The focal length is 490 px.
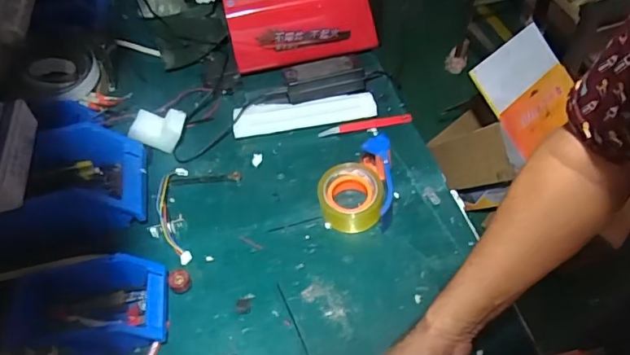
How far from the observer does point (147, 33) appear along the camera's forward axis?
3.659 ft

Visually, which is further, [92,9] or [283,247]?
[92,9]

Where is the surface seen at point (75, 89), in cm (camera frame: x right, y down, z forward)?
(-43.9, -16.2, 90.4)

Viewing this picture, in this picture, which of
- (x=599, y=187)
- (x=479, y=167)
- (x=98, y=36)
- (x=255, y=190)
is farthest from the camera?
(x=479, y=167)

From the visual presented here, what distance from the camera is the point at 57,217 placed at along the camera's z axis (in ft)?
2.401

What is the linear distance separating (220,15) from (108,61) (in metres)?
0.292

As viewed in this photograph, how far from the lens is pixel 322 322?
0.671m

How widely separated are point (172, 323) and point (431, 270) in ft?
1.208

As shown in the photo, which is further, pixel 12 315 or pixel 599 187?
pixel 12 315

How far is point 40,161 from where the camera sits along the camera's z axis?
2.623ft

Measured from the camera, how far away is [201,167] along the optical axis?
862 millimetres

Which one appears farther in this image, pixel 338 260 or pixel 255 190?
pixel 255 190

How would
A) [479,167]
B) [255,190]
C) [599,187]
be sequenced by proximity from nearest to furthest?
[599,187] < [255,190] < [479,167]

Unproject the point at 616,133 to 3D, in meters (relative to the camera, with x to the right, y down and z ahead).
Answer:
(0.221, -0.032, 0.362)

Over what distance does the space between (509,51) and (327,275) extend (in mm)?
942

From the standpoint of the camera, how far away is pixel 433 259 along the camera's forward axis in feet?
2.337

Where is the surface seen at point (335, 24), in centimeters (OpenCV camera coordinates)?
(4.1, -30.4, 98.2)

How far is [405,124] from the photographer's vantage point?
0.900m

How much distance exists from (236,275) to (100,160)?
1.051 feet

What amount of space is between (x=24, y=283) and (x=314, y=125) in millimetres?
514

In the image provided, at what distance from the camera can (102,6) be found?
1.142m

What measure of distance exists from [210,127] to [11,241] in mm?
373

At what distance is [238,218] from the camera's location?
78.6 centimetres
